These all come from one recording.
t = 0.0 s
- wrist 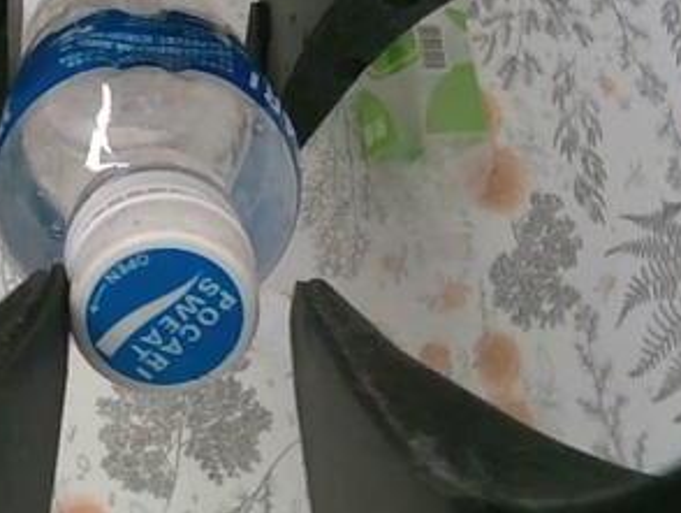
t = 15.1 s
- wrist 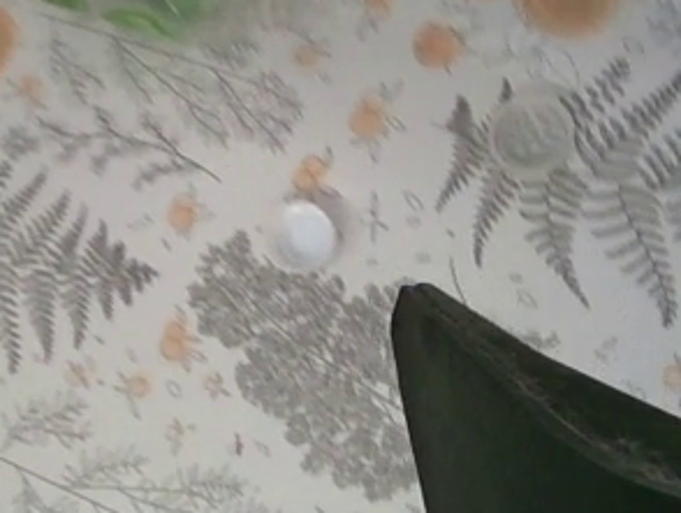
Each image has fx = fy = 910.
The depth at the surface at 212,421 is 40.6 cm.
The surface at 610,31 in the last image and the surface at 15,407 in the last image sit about 31.6 cm from each other.
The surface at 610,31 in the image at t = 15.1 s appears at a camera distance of 38.4 cm.
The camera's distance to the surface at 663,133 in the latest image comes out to 37.7 cm.
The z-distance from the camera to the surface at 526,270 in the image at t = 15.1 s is 38.3 cm.
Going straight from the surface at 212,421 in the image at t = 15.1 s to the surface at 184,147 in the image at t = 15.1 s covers 12.6 cm.
